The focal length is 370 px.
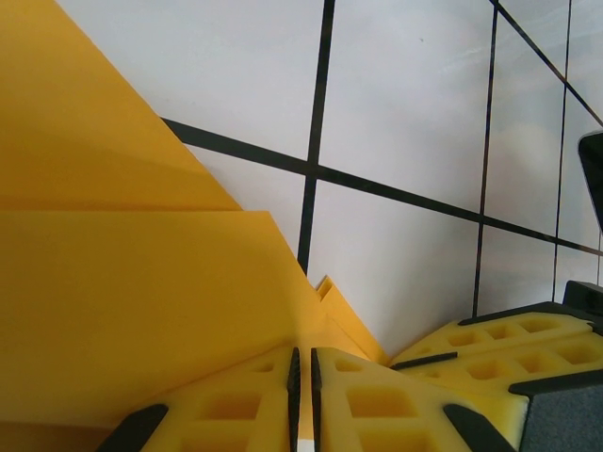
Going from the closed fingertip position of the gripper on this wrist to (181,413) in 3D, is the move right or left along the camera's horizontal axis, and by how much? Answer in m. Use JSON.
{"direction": "left", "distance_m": 0.021}

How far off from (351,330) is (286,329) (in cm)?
2.8

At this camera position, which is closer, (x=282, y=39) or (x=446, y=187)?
(x=282, y=39)

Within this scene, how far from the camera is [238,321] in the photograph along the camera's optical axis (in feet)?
0.27

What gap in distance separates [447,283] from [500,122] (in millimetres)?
85

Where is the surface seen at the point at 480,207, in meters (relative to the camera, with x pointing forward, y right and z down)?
(0.162, 0.079, -0.009)

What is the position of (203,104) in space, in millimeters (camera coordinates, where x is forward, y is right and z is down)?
(81, -21, -27)

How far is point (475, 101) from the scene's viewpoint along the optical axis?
0.16 m

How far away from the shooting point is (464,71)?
153mm

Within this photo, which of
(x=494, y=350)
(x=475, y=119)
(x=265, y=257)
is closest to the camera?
(x=265, y=257)

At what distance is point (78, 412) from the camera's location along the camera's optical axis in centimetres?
6.2

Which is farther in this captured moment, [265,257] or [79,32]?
[265,257]

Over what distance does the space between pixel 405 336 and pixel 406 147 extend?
6.6cm

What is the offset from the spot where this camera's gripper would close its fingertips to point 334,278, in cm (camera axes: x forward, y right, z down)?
(1.4, 0.8, -2.0)

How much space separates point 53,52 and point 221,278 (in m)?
0.05

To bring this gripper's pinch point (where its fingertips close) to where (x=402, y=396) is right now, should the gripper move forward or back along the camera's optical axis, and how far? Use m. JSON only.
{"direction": "back", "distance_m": 0.025}

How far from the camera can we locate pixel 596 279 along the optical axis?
0.935 feet

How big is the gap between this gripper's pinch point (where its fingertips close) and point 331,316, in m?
0.01

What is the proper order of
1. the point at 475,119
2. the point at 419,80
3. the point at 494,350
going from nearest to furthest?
the point at 494,350 < the point at 419,80 < the point at 475,119

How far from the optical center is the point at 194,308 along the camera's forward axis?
0.07 metres

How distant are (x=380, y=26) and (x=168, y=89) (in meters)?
0.08

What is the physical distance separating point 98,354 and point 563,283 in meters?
0.27

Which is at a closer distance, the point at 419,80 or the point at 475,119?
the point at 419,80

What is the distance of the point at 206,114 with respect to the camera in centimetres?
8.2

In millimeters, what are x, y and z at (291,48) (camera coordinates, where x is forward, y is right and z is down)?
(96, -2, -47)

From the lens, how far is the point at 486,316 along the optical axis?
0.445 feet

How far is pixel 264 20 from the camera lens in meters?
0.09
